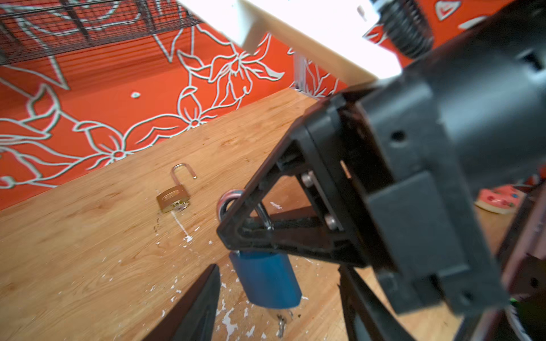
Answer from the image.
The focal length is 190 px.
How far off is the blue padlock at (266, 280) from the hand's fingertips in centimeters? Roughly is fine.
From the fingertips, the distance to the blue padlock at (266, 280) comes to 3 centimeters.

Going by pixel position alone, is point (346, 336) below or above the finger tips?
In the photo, point (346, 336) is below the finger tips.

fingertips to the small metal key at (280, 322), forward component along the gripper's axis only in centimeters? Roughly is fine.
The small metal key at (280, 322) lies ahead of the gripper tips, along the gripper axis, by 8 centimeters.

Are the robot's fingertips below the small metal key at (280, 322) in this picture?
No.

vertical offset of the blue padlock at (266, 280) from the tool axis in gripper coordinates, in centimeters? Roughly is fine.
The TCP, moving up or down in the gripper frame to center on the blue padlock at (266, 280), needs to go 3 centimeters down.

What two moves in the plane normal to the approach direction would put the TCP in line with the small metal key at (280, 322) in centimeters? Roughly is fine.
Lining up the fingers on the small metal key at (280, 322) means moving them 1 centimeter right and 21 centimeters down.

